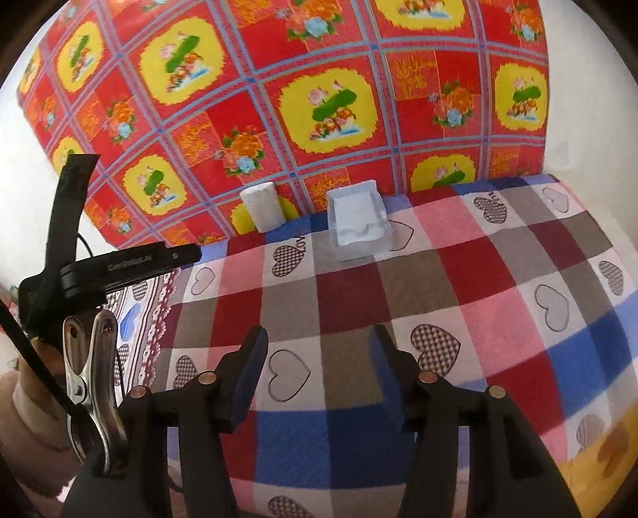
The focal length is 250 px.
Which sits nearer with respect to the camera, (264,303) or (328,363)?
(328,363)

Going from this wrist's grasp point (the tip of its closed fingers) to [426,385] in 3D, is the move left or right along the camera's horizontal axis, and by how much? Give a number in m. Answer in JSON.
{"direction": "right", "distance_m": 0.037}

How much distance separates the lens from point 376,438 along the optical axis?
169 millimetres

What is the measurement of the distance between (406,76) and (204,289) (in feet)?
1.324

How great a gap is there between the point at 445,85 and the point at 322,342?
0.344 meters

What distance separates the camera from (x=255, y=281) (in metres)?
0.323

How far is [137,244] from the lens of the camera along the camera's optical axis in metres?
0.388

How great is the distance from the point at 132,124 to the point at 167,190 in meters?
0.125

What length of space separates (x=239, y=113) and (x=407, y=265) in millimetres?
272

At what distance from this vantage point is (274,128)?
264mm

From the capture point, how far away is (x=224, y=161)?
29.3 cm

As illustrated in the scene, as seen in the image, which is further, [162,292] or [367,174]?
[162,292]

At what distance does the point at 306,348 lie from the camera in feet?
0.802

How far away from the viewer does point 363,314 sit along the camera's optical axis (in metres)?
0.250

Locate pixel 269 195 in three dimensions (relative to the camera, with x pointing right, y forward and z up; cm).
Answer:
(-6.8, 33.8, 10.4)

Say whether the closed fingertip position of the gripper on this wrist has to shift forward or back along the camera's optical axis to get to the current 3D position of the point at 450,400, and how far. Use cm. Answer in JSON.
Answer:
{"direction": "back", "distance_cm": 6.6}

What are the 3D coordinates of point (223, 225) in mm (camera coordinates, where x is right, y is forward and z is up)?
(-154, 379, 69)

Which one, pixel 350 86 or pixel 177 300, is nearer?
pixel 350 86

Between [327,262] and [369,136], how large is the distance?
0.571ft

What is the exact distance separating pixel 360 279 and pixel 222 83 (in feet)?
0.944

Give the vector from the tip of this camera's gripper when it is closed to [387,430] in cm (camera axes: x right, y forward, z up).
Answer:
(6.0, 4.1, -10.4)

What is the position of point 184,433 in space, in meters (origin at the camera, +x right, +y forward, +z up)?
(-0.039, 0.051, -0.048)

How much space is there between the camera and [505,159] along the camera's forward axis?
0.282 m

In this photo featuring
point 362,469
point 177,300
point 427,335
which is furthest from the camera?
point 177,300

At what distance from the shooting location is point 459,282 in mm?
236

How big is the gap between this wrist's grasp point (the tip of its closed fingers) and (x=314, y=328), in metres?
0.131

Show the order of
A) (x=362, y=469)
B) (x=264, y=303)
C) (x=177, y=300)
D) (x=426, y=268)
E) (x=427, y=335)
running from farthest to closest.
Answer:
(x=177, y=300), (x=264, y=303), (x=426, y=268), (x=427, y=335), (x=362, y=469)
